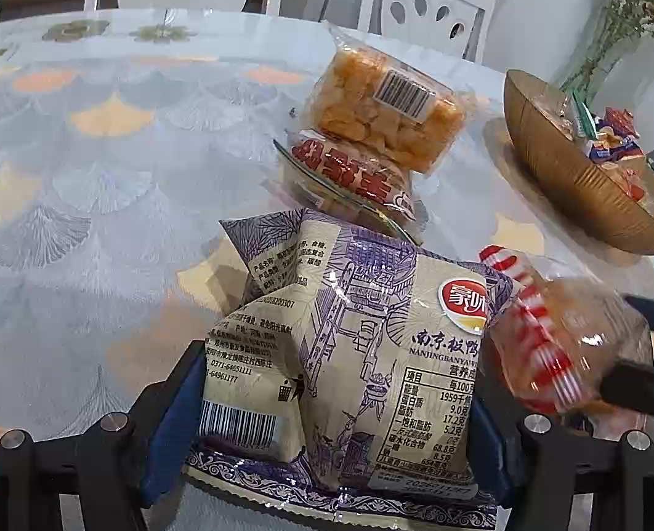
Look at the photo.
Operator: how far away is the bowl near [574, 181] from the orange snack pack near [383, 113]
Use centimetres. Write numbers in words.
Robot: Eighteen centimetres.
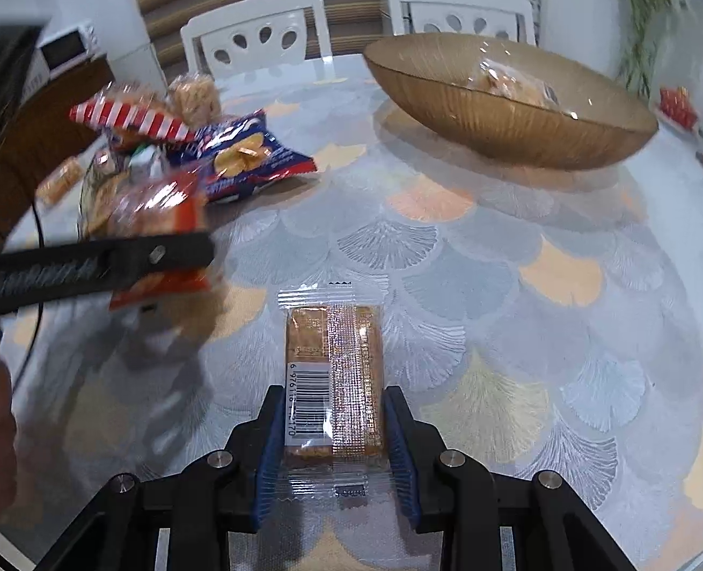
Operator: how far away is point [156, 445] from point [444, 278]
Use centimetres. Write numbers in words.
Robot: Sixteen centimetres.
